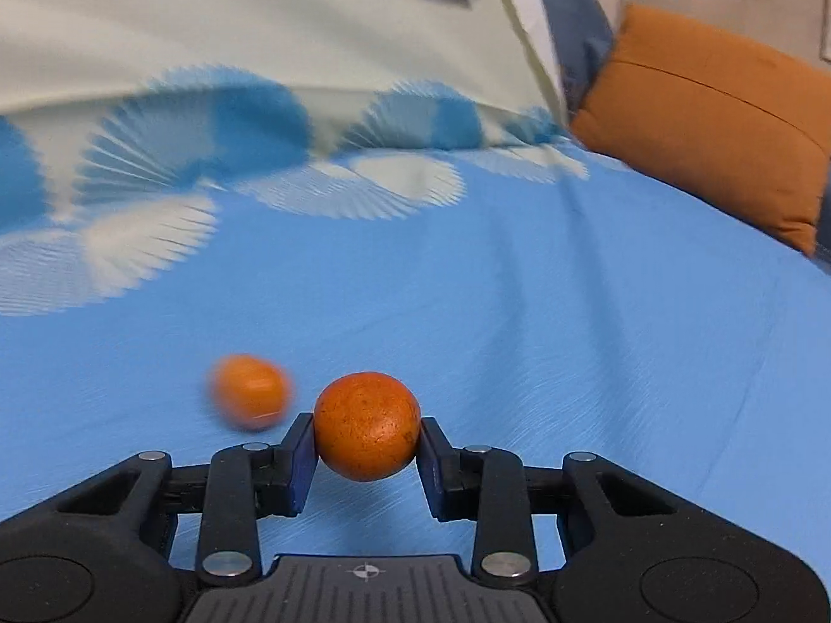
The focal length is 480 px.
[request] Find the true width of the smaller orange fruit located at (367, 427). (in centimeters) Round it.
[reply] around 3 centimeters
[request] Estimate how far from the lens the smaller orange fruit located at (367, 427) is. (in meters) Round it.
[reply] around 0.12 meters
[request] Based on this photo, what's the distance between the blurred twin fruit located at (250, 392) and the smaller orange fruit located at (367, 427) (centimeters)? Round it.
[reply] around 10 centimeters
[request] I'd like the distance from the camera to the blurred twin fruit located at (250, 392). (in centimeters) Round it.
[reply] around 21 centimeters
